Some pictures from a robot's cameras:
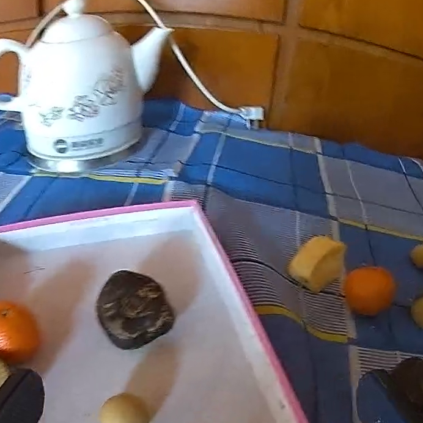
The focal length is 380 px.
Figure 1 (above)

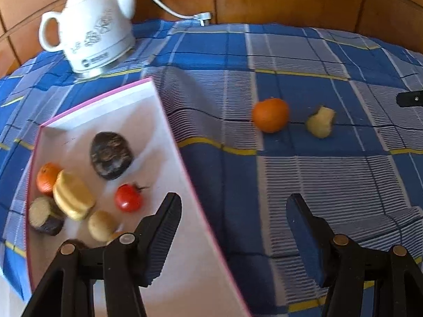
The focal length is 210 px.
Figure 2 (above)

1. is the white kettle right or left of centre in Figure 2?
left
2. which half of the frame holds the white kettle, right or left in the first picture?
left
